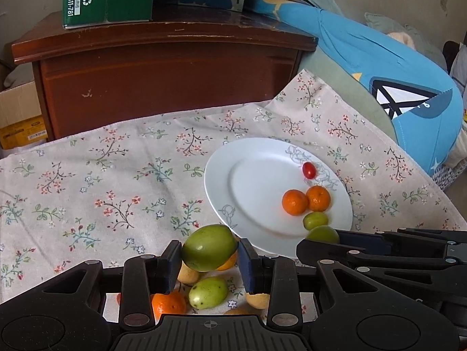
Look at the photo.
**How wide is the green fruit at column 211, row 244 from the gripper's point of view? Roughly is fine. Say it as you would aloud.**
Thirty-three millimetres

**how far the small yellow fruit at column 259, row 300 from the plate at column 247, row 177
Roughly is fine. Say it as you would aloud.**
One hundred seventy-two millimetres

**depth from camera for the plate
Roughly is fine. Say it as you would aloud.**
Three hundred thirty-six millimetres

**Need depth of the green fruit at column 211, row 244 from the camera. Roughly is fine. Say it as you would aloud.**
One hundred forty-three millimetres

